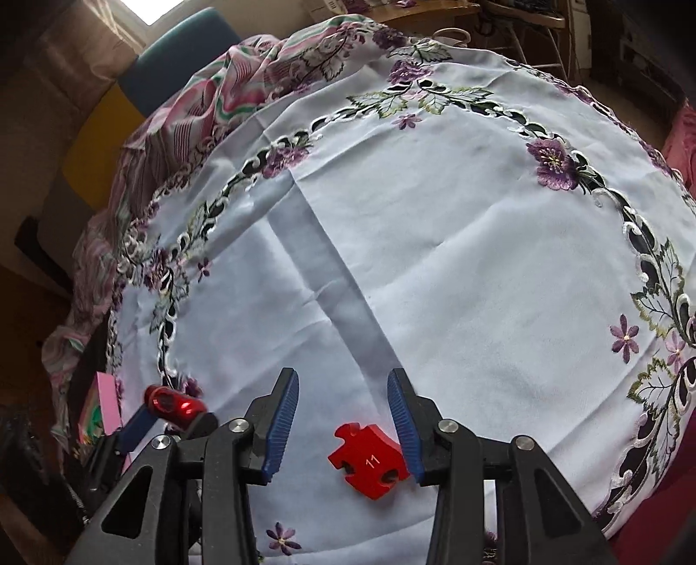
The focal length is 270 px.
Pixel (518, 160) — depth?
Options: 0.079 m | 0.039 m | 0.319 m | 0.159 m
0.159 m
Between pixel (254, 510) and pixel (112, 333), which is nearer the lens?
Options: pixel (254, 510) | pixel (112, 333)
pixel (254, 510)
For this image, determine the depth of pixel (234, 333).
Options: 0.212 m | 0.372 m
0.212 m
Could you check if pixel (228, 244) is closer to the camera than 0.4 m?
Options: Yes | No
Yes
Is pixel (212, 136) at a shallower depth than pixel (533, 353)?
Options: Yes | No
No
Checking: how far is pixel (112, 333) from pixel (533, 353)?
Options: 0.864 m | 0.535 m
0.535 m
